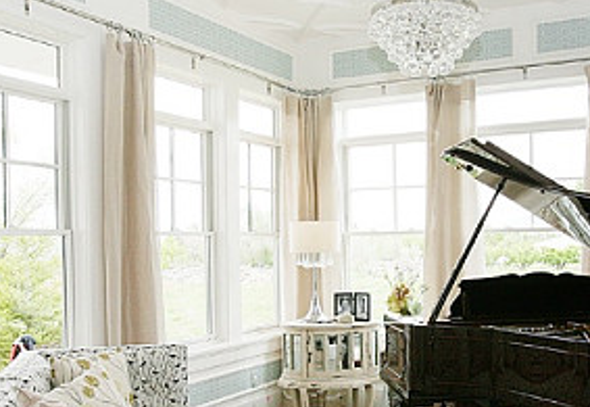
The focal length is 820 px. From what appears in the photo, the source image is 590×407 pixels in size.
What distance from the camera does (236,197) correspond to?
19.5 feet

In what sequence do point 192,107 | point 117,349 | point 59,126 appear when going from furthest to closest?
point 192,107
point 59,126
point 117,349

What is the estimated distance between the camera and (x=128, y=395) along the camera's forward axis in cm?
366

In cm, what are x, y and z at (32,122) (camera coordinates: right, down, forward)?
(-136, -41, 454)

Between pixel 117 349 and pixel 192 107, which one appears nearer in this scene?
pixel 117 349

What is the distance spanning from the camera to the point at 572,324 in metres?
3.82

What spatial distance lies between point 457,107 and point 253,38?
157cm

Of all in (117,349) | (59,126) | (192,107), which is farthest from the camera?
(192,107)

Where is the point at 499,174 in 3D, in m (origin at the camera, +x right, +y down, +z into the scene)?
(0.85, -0.12, 3.41)

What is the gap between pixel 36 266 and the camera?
4.45m

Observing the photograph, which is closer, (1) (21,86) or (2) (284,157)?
(1) (21,86)

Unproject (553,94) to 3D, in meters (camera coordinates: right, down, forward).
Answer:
(1.87, -0.78, 5.92)

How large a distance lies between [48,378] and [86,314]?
1.04 metres

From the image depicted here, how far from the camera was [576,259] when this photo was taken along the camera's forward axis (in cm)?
566

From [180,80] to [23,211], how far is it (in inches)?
63.3

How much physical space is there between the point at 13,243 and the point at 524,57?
11.7 ft

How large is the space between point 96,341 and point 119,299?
26 cm

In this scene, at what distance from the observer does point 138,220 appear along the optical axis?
475cm

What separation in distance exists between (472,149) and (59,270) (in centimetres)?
239

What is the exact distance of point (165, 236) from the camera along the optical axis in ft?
17.7

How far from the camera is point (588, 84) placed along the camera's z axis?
5.44m

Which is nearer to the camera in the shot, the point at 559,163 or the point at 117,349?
the point at 117,349

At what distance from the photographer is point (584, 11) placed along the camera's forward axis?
18.4ft
